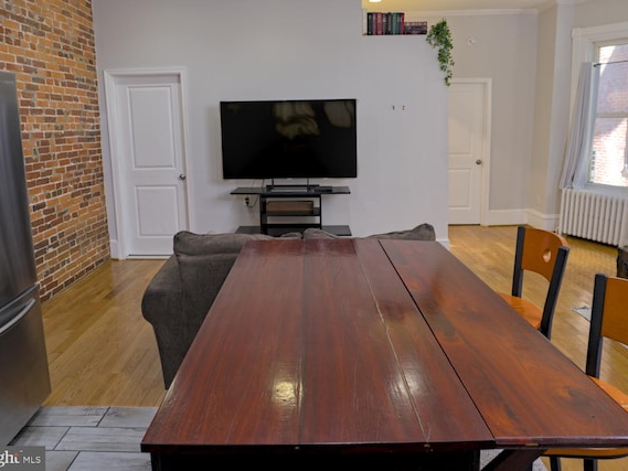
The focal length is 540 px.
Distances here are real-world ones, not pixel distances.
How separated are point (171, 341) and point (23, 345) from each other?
66 cm

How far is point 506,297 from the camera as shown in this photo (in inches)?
102

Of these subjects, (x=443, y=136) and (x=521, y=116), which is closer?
(x=443, y=136)

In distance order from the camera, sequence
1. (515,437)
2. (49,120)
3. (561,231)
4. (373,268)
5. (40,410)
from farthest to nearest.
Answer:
(561,231) → (49,120) → (40,410) → (373,268) → (515,437)

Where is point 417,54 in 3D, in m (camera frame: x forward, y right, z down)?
(5.52, 1.07, -1.86)

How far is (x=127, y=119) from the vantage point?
5707 millimetres

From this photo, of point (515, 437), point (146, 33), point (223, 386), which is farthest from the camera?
point (146, 33)

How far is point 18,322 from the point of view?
2411 millimetres

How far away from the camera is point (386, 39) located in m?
5.50

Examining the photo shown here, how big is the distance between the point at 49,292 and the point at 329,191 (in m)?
2.69

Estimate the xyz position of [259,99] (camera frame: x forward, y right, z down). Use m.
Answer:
(5.61, -0.56, -1.41)

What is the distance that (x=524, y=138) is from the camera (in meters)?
7.18

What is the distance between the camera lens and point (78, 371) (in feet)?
10.3

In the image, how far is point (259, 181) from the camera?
581cm

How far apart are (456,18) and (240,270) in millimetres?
6038

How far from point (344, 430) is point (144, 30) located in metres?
5.45

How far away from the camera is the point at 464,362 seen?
1.23m

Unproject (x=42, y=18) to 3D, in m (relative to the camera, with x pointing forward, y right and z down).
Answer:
(4.45, -2.23, -1.79)

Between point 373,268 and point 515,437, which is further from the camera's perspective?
point 373,268

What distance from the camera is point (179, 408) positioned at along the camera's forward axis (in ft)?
3.43

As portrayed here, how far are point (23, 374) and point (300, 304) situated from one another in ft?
5.19

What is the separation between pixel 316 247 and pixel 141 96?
13.2 feet
